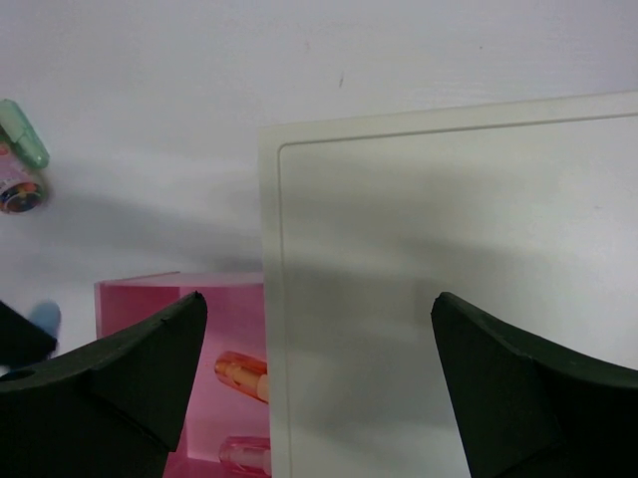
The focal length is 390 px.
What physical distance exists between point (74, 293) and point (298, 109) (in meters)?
0.31

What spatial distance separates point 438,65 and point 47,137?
0.41 metres

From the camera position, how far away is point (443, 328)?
13.7 centimetres

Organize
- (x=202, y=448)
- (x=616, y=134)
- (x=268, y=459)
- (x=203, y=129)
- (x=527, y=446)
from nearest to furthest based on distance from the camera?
(x=527, y=446), (x=616, y=134), (x=268, y=459), (x=202, y=448), (x=203, y=129)

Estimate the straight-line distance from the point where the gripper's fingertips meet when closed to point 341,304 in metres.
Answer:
0.04

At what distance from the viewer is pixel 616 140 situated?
0.509ft

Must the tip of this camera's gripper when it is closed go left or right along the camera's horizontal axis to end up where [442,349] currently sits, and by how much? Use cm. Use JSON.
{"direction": "right", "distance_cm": 4.4}

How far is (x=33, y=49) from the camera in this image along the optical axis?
1.375 feet

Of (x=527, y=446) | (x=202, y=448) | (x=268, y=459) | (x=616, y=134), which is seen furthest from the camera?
(x=202, y=448)

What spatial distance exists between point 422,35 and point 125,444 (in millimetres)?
341

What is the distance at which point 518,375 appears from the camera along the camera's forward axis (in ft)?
0.28

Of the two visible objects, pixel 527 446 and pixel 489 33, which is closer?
pixel 527 446

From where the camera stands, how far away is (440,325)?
0.14 metres

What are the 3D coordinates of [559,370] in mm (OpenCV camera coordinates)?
(44, 24, 73)

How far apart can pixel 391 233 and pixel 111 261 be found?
342 mm

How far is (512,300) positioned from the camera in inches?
6.64

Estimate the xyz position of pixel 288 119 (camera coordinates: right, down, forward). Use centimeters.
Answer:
(-3.4, -11.2, 35.2)

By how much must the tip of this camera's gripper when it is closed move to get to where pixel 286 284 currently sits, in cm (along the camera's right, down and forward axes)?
(-1.7, -0.2, 4.4)

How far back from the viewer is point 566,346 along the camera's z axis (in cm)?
16.4

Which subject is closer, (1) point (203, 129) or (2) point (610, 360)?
(2) point (610, 360)

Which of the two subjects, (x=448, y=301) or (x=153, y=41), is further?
(x=153, y=41)

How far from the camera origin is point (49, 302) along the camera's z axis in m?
0.43

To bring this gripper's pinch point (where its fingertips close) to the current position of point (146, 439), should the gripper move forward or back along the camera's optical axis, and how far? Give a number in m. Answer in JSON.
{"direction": "back", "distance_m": 0.051}

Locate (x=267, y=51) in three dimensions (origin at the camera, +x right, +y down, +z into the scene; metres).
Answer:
(-0.053, -0.175, 0.354)

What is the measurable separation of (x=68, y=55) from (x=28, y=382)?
463 millimetres

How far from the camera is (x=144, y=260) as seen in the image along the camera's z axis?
1.303ft

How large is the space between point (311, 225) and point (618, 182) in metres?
0.13
